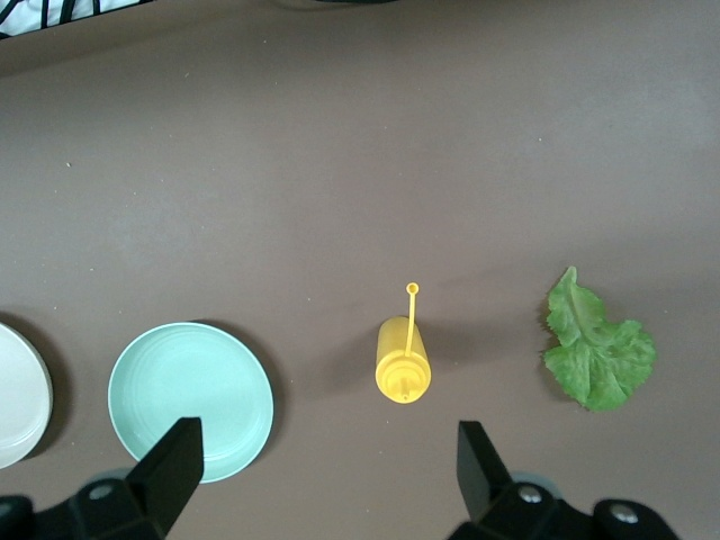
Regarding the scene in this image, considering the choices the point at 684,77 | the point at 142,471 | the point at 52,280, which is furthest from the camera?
the point at 52,280

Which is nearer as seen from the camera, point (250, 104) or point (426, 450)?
point (250, 104)

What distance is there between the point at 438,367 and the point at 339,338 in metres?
0.123

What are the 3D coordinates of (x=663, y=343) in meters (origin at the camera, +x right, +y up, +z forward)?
(0.350, -0.084, 0.503)

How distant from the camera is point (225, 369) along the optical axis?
52.5cm

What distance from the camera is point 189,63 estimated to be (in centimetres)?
49.2

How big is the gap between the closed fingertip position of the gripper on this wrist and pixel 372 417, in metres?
0.385

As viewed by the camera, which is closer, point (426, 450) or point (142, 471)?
point (142, 471)

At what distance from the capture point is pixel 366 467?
0.537 m

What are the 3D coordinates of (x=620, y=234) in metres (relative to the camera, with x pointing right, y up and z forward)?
(0.293, 0.042, 0.491)

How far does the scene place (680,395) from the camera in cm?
50.9

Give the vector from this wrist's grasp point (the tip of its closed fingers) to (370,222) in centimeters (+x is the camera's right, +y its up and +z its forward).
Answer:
(2.0, 11.7, 33.9)

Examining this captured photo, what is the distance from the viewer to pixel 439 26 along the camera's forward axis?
47.5cm

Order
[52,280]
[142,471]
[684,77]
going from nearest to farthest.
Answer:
[142,471], [684,77], [52,280]

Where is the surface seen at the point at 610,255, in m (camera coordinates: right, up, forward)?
(0.283, 0.018, 0.494)

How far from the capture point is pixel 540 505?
0.100 meters

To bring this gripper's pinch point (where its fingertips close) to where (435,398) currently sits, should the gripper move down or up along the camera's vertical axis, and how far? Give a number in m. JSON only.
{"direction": "down", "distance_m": 0.093}

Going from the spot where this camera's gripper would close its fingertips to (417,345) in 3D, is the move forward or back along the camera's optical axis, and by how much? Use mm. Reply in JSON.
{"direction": "forward", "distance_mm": 245}

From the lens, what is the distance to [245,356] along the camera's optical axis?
51.4cm

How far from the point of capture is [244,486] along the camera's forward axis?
0.548 m

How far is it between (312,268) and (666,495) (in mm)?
509

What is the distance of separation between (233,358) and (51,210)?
0.282 meters

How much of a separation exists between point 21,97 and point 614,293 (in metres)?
0.727

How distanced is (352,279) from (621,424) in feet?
1.200

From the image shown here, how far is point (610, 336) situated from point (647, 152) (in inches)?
8.25

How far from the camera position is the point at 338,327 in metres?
0.518
